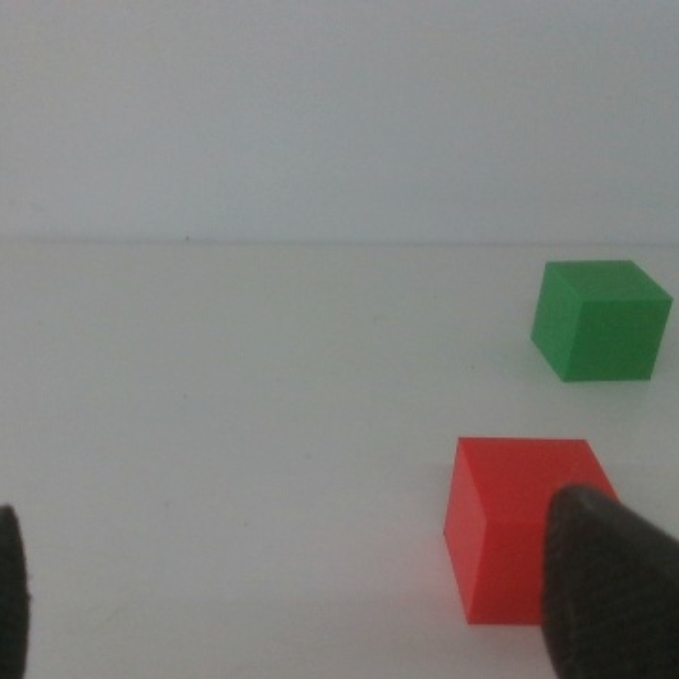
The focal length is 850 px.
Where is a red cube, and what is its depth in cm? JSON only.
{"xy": [510, 470], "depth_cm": 32.6}
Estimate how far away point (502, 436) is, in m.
0.442
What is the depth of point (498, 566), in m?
0.314
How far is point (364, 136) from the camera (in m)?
0.614
